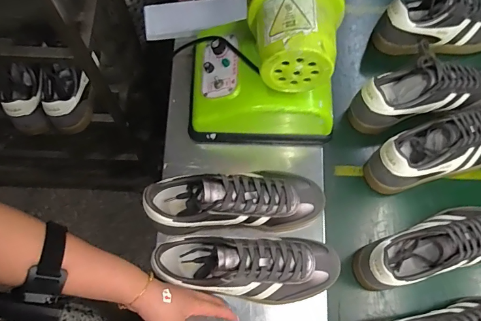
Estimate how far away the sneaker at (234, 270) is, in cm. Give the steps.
Edges: (152, 268), (339, 272)
Physical size across the view: about 26.5 cm
Apparent size = sqrt((339 - 152)^2 + (272 - 268)^2) = 187 px
Focal length: about 380 px
Depth = focal length * physical size / apparent size = 380 * 26.5 / 187 = 53.9 cm
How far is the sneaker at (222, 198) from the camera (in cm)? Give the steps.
Edges: (141, 204), (325, 199)
Physical size across the view: about 27.1 cm
Apparent size = sqrt((325 - 141)^2 + (204 - 199)^2) = 184 px
Depth = focal length * physical size / apparent size = 380 * 27.1 / 184 = 56.0 cm
